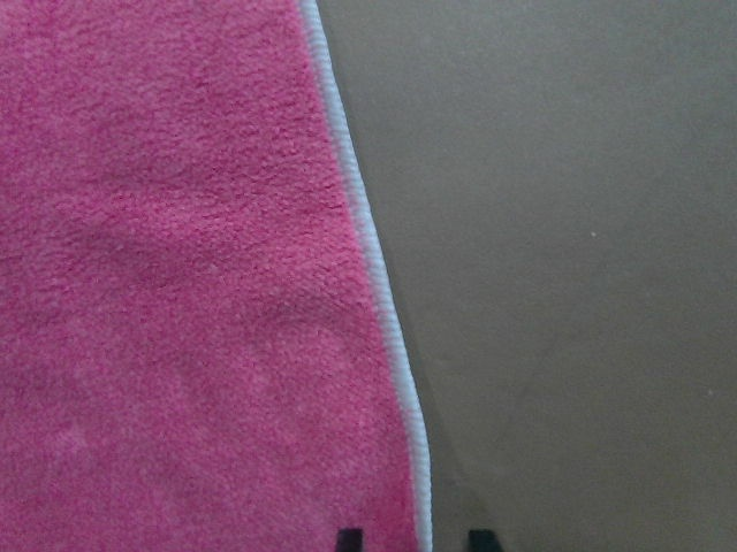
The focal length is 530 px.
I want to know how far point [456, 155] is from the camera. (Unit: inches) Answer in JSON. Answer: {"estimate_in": 6.5}
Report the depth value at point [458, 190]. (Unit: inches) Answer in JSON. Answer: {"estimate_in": 6.5}
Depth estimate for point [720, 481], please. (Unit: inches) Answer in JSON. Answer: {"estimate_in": 6.0}
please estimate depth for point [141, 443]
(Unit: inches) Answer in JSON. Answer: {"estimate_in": 6.9}
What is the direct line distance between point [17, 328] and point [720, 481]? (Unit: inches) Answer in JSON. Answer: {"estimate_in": 8.9}
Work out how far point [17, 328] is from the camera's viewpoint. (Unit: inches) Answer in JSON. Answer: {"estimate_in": 7.1}
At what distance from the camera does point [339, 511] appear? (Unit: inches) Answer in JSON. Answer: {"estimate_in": 6.6}
